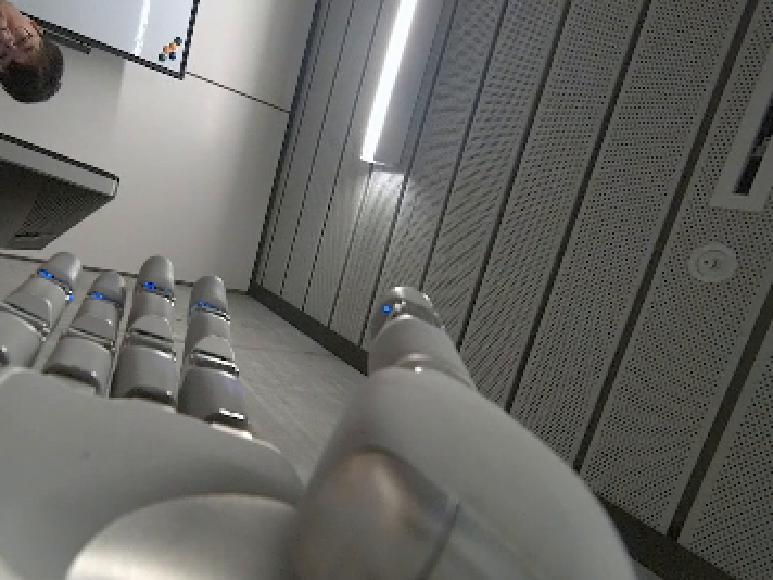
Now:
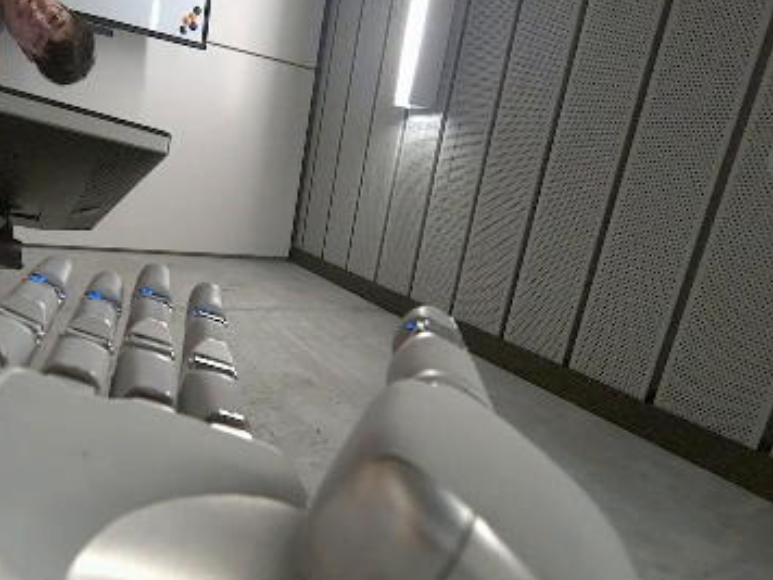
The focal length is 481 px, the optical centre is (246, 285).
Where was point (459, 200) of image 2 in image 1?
[413, 259]
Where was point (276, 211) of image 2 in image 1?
[239, 245]
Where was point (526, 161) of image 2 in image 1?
[477, 231]
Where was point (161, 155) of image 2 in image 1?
[109, 197]
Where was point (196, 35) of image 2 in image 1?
[174, 65]
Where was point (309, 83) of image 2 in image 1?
[282, 125]
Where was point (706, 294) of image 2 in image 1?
[630, 379]
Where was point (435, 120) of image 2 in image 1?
[397, 179]
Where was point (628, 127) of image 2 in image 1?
[570, 212]
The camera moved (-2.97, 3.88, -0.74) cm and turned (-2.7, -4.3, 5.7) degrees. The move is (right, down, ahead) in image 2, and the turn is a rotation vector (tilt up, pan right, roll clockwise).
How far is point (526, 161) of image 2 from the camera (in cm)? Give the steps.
In image 1: (477, 231)
Lens distortion: small, but non-square pixels can throw off triangulation
Estimated depth ≈ 140.3 cm
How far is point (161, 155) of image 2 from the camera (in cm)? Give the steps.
In image 1: (109, 197)
Lens distortion: small, but non-square pixels can throw off triangulation
Estimated depth ≈ 60.5 cm
